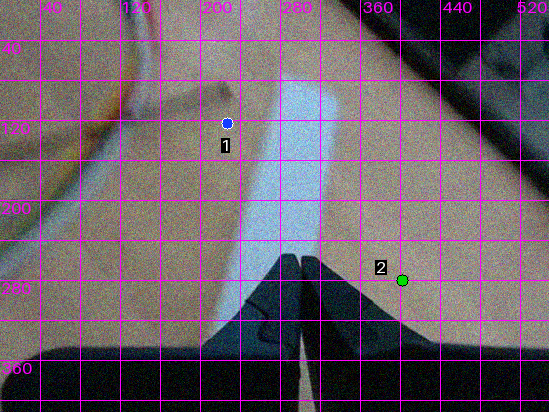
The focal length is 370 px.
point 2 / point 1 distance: 16.4 centimeters
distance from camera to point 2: 25.4 centimeters
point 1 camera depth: 26.2 centimeters
